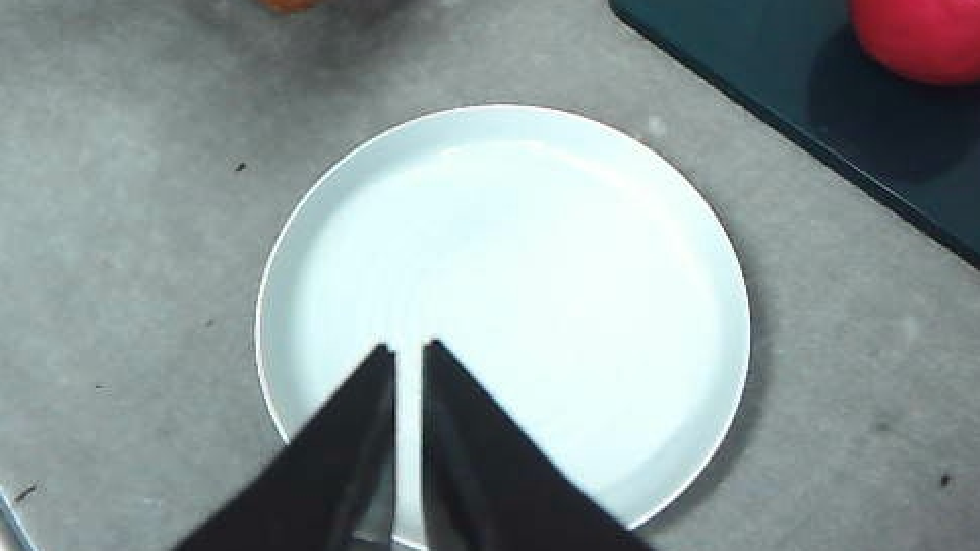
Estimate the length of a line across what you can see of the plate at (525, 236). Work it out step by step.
Actual span ≈ 18.5 cm
Opposite edges: (258, 347), (745, 296)
Span in pixels = sqrt((745 - 258)^2 + (347 - 296)^2) = 490 px
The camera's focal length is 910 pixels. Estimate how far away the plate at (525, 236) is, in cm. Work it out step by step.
Distance from the camera = focal length * actual span / span in pixels = 910 * 18.5 / 490 = 34.4 cm
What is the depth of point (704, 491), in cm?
32.0
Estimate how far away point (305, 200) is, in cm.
38.6
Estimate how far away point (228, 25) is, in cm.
47.6
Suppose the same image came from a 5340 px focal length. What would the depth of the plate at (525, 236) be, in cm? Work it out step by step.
Distance from the camera = focal length * actual span / span in pixels = 5340 * 18.5 / 490 = 201.6 cm
